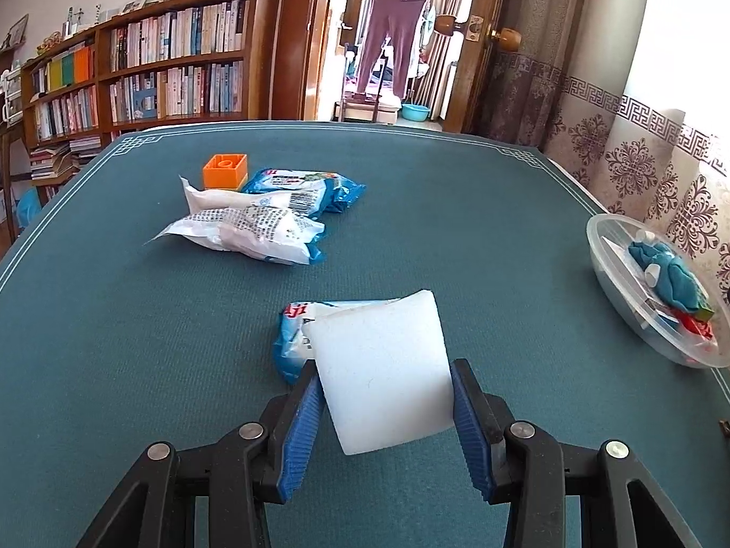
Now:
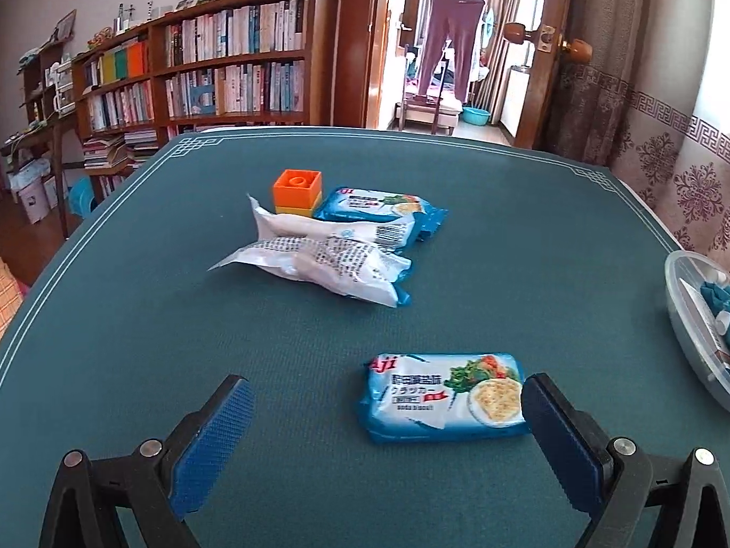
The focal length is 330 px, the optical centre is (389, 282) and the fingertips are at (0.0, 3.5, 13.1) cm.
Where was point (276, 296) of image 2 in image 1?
[205, 266]
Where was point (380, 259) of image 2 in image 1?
[294, 222]
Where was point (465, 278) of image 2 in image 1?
[381, 241]
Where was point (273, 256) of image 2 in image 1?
[200, 226]
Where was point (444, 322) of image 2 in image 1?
[360, 278]
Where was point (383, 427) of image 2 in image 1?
[294, 367]
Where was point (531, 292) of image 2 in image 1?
[448, 252]
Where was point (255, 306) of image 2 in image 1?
[186, 276]
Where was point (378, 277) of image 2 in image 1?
[291, 236]
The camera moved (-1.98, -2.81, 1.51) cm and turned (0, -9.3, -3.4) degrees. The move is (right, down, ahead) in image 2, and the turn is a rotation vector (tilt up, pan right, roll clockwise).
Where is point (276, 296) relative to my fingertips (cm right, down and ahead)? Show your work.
In image 1: (205, 266)
Lens distortion: too large to triangulate
Depth by eye ≈ 21.6 cm
Right of the camera ≈ -7.7 cm
Down from the camera ≈ 1.0 cm
Offset = (right, down, depth) − fingertips = (-7.7, 1.0, 21.6) − (0.0, 3.5, 13.1) = (-7.7, -2.5, 8.5) cm
Is that point where the fingertips would close? no
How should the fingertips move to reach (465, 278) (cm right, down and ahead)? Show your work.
In image 1: (381, 241)
Lens distortion: small
Corrected for the turn = (381, 241) rotated by (0, 9.3, 3.4) degrees = (437, 242)
Disparity in y = 242 − 278 = -36 px
Pixels from centre = 242 − 282 = -40 px
Depth = (focal length × move down − pixels from centre × move ahead) / disparity = (330 × (-2.81) − (-40) × 1.51) / (-36) = (-927.3 − (-60.4)) / (-36) = -866.9 / (-36) = 24.1 cm
Right of the camera = (x − centre x) × depth / focal length = (465 − 389) × 24.1 / 330 = 5.6 cm
Down from the camera = (y − centre y) × depth / focal length = (278 − 282) × 24.1 / 330 = -0.3 cm
Offset = (right, down, depth) − fingertips = (5.6, -0.3, 24.1) − (0.0, 3.5, 13.1) = (5.6, -3.8, 11.0) cm
Is that point where the fingertips would close? no
